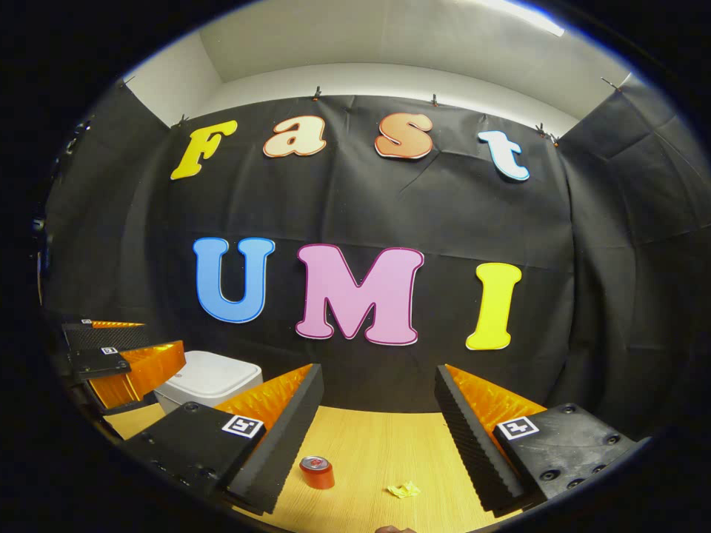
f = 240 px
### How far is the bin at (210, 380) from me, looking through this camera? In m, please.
0.322 meters

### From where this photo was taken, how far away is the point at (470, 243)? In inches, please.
26.5 inches

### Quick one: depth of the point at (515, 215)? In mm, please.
682 millimeters

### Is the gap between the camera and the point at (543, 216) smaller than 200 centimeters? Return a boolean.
True

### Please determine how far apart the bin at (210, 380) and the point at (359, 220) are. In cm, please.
60.4 centimeters

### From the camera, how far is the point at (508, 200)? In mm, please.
692 millimeters

